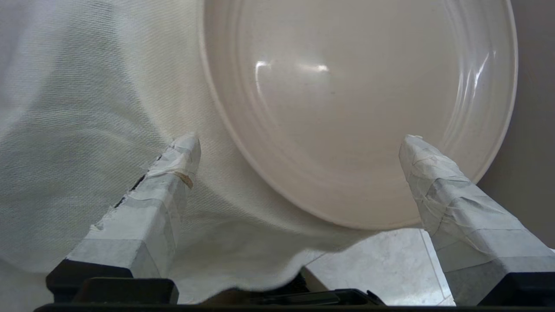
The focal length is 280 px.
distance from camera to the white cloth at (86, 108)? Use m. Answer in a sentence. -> In this image, the depth of the white cloth at (86, 108) is roughly 0.116 m.
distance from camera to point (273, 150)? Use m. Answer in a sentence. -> In this image, the depth of point (273, 150) is roughly 0.142 m.
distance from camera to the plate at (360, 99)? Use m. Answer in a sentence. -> In this image, the depth of the plate at (360, 99) is roughly 0.165 m.
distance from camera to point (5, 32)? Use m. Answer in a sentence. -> In this image, the depth of point (5, 32) is roughly 0.104 m.
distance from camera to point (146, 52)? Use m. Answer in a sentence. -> In this image, the depth of point (146, 52) is roughly 0.123 m.
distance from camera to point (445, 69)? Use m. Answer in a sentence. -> In this image, the depth of point (445, 69) is roughly 0.184 m.
